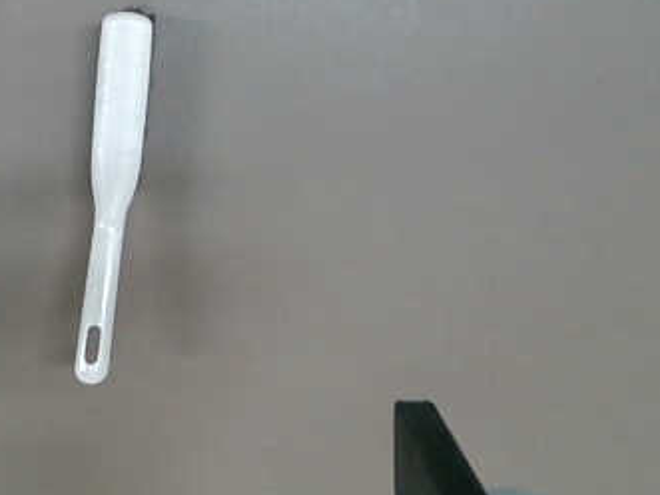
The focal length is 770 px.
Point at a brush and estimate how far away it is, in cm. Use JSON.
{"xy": [114, 160], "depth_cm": 58.9}
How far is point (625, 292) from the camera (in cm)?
65.6
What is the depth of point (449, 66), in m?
0.630
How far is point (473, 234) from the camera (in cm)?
64.7
